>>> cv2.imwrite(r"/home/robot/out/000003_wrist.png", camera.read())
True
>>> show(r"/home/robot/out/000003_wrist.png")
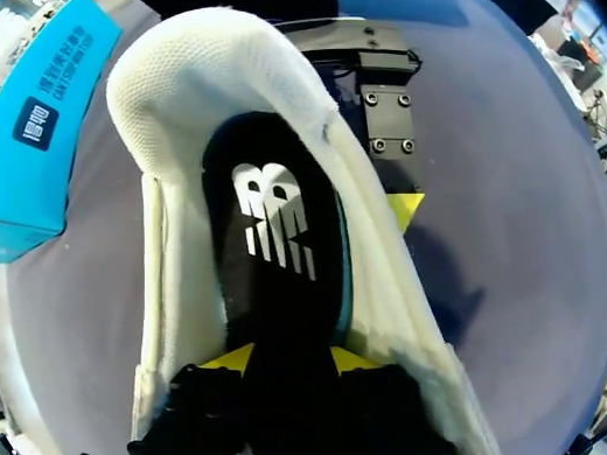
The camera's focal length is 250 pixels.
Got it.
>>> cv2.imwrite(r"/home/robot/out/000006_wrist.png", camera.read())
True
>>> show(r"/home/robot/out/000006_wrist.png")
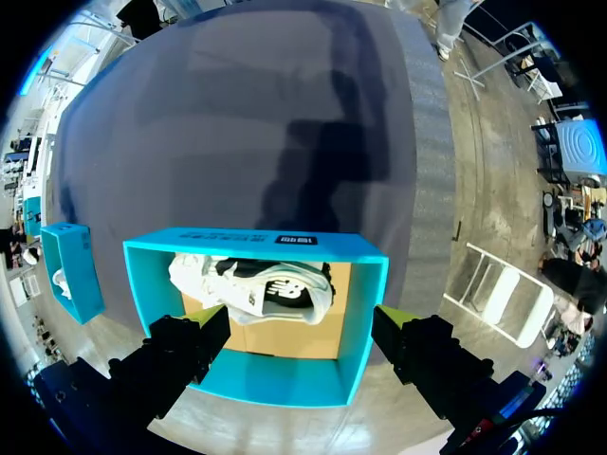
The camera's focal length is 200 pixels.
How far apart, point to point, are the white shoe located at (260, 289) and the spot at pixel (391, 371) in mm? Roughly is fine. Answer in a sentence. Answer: A straight line from the white shoe located at (260, 289) to the spot at pixel (391, 371) would be 1724 mm long.
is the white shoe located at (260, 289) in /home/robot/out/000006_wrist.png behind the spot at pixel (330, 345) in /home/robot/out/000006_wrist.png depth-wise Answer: No
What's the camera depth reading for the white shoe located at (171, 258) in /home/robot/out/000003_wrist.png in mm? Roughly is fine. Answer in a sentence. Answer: The range from the camera to the white shoe located at (171, 258) in /home/robot/out/000003_wrist.png is 67 mm.
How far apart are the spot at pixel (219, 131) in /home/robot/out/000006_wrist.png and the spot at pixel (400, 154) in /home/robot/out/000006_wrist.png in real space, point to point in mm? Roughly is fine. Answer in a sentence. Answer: In the real scene, the spot at pixel (219, 131) in /home/robot/out/000006_wrist.png and the spot at pixel (400, 154) in /home/robot/out/000006_wrist.png are separated by 337 mm, point to point.
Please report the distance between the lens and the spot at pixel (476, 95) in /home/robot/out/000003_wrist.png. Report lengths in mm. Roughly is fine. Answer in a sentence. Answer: The spot at pixel (476, 95) in /home/robot/out/000003_wrist.png appears at a camera distance of 147 mm.
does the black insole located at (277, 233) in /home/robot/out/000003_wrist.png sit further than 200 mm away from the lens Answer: No
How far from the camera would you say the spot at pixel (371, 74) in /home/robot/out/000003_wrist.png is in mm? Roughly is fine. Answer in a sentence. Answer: The spot at pixel (371, 74) in /home/robot/out/000003_wrist.png appears at a camera distance of 82 mm.
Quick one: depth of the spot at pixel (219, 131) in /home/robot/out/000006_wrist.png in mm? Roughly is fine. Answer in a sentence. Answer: The camera is separated from the spot at pixel (219, 131) in /home/robot/out/000006_wrist.png by 318 mm.
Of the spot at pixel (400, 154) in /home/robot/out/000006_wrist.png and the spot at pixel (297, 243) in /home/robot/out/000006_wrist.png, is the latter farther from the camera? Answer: No
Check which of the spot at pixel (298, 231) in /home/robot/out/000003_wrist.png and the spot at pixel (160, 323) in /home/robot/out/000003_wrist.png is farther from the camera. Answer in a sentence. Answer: For the spot at pixel (298, 231) in /home/robot/out/000003_wrist.png versus the spot at pixel (160, 323) in /home/robot/out/000003_wrist.png, the deeper object is the spot at pixel (298, 231) in /home/robot/out/000003_wrist.png.
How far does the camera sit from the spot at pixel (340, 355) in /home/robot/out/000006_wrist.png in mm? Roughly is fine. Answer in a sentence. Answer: From the look of it, the spot at pixel (340, 355) in /home/robot/out/000006_wrist.png is 367 mm from the camera.
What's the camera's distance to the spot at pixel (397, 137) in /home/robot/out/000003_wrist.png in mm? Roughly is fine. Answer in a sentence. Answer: The distance between the lens and the spot at pixel (397, 137) in /home/robot/out/000003_wrist.png is 88 mm.
